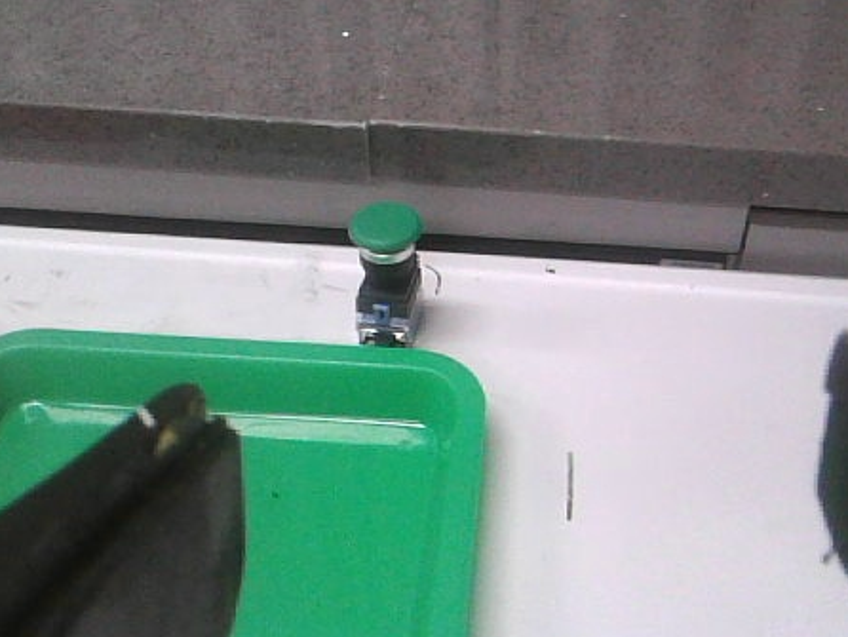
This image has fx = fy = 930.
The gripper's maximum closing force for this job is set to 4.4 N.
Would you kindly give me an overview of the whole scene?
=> A green tray and a push button with a green mushroom-shaped cap sit on a white surface. Behind them is a speckled grey-brown surface with a visible seam along its front edge. Dark gripper fingers reach in from the left and right sides of the image.
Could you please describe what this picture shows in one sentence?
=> A green push button stands on a white surface behind a green tray, with dark gripper fingers visible at the edges of the view.
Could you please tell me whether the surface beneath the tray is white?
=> Yes, the surface beneath the tray is white.
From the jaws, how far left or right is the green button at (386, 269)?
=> 6.6 centimeters to the left
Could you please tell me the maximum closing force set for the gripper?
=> The gripper's maximum closing force is set to 4.4 N.
